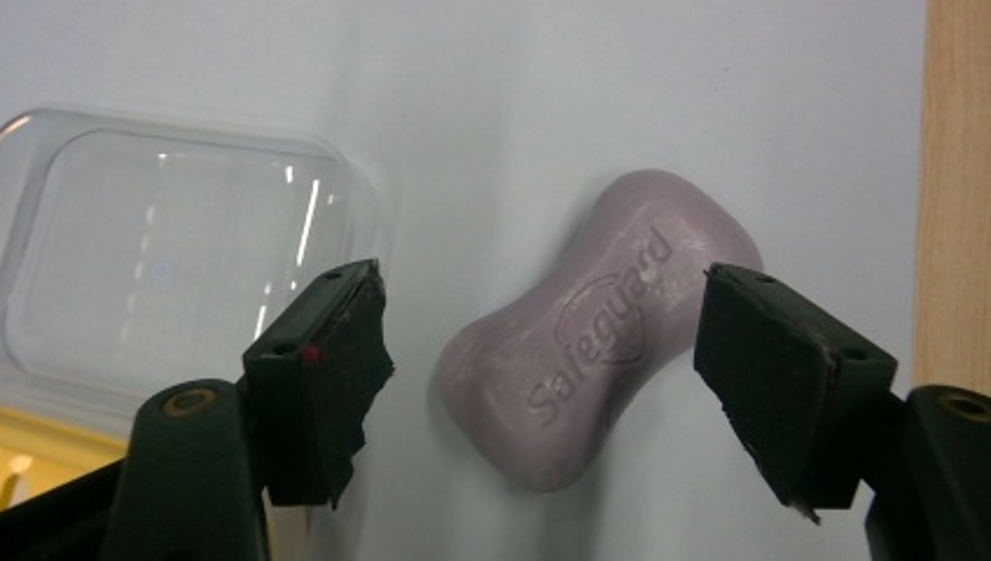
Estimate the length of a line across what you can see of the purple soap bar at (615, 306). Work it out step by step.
Actual size ≈ 8.9 cm
Edge pixels: (476, 446), (716, 206)
Apparent size = √((716 - 476)² + (446 - 206)²) = 339 px
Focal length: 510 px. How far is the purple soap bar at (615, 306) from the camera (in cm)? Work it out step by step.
Distance from the camera = focal length × actual size / apparent size = 510 × 8.9 / 339 = 13.4 cm
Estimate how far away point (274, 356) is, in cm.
6.8
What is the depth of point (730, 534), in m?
0.145
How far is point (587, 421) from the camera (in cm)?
12.7
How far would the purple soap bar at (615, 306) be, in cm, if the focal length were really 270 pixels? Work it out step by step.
Distance from the camera = focal length × actual size / apparent size = 270 × 8.9 / 339 = 7.1 cm
